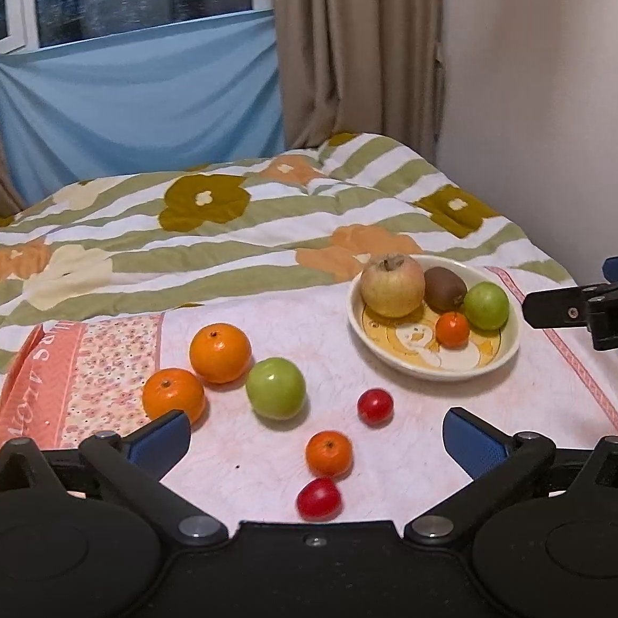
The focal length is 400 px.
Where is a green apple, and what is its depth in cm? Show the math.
Location: (274, 381)
Endpoints: (275, 357), (275, 419)
Apparent span = 419 - 357 = 62 px
Actual span ~ 5.3 cm
Distance from the camera = focal length * actual span / apparent span = 400 * 5.3 / 62 = 34.2 cm
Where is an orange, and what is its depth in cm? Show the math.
Location: (221, 351)
Endpoints: (189, 353), (250, 353)
Apparent span = 250 - 189 = 61 px
Actual span ~ 5.9 cm
Distance from the camera = focal length * actual span / apparent span = 400 * 5.9 / 61 = 38.7 cm
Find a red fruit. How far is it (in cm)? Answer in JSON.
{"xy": [318, 501], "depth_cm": 27.1}
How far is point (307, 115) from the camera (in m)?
1.267
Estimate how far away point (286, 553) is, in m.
0.056
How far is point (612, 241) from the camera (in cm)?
80.3
